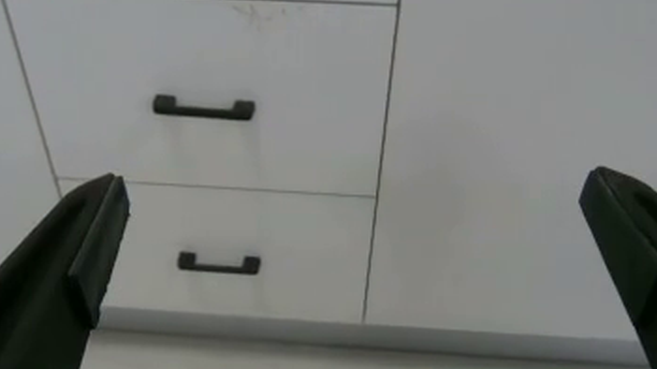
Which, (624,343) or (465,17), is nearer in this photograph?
(465,17)

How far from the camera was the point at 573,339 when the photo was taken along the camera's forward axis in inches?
34.41

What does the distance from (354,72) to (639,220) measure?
1.715 ft

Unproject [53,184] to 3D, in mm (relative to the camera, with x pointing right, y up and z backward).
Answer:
(-329, -1, -728)

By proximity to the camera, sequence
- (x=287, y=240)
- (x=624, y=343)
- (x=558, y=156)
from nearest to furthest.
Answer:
(x=558, y=156) → (x=287, y=240) → (x=624, y=343)

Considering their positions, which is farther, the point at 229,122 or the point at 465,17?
the point at 229,122

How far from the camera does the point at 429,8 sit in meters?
0.583

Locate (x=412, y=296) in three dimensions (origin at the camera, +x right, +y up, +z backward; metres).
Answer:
(0.106, -0.145, -0.790)

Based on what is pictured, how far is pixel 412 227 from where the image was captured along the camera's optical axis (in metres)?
0.728

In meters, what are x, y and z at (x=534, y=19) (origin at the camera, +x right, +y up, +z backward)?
(0.187, 0.150, -0.583)

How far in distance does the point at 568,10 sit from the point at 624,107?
0.122m

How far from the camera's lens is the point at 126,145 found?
690 mm

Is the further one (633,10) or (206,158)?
(206,158)

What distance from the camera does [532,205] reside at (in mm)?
699

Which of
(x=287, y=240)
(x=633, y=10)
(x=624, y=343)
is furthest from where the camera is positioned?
(x=624, y=343)

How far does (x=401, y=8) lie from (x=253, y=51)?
0.148m

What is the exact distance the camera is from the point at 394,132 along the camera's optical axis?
658 mm

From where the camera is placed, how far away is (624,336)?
0.806 meters

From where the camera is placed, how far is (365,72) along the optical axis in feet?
2.040

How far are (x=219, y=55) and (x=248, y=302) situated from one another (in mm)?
345

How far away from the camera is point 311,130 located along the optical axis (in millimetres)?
663

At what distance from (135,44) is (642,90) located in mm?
501

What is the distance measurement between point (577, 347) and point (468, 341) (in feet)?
0.519
